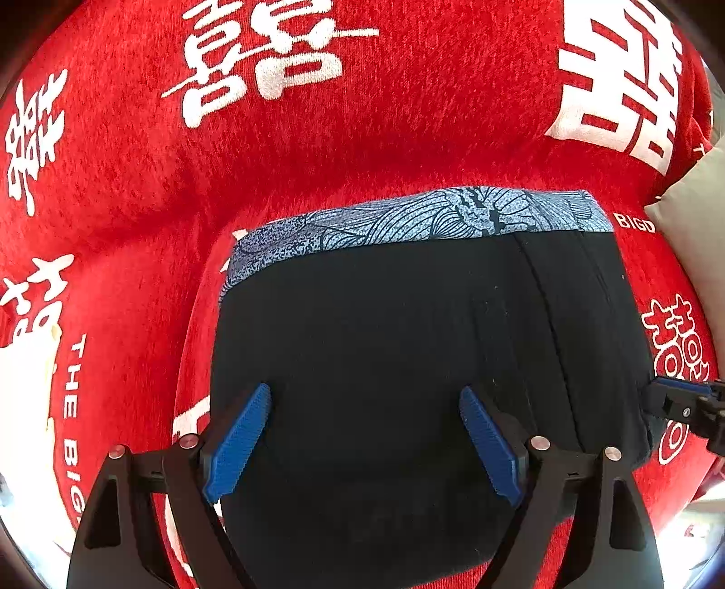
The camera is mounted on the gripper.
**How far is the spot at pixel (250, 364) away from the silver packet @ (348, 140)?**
I can't answer that: there isn't a silver packet in the photo.

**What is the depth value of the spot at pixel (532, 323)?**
Roughly 11.6 centimeters from the viewpoint.

